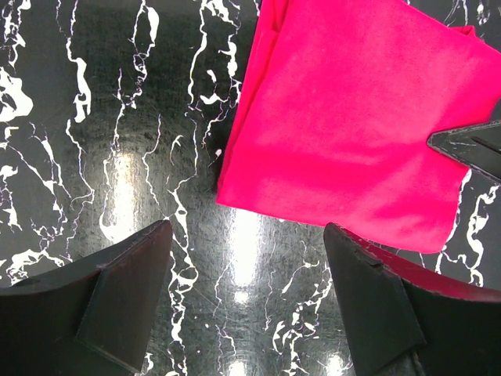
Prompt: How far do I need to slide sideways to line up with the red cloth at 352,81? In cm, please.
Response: 9.0 cm to the right

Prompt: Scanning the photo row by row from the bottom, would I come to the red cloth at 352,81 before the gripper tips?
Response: no

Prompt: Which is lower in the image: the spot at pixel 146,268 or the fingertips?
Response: the spot at pixel 146,268

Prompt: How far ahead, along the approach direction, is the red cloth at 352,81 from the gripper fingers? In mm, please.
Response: 166 mm

